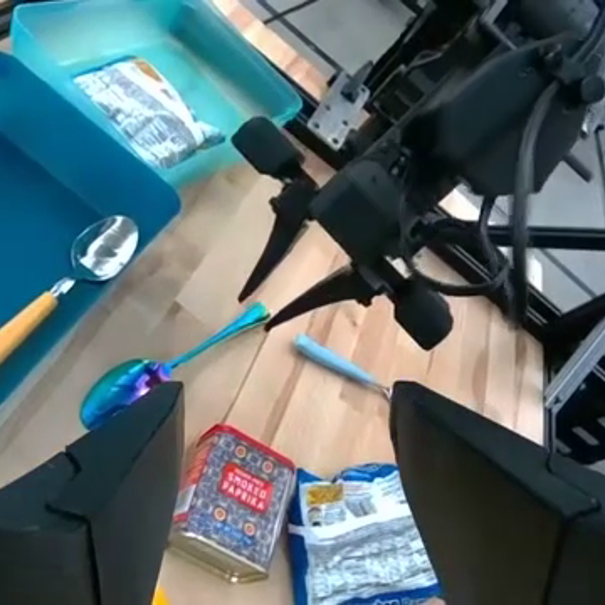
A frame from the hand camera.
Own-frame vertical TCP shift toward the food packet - up
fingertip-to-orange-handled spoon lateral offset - left: 158 millimetres
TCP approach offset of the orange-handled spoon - 252 millimetres
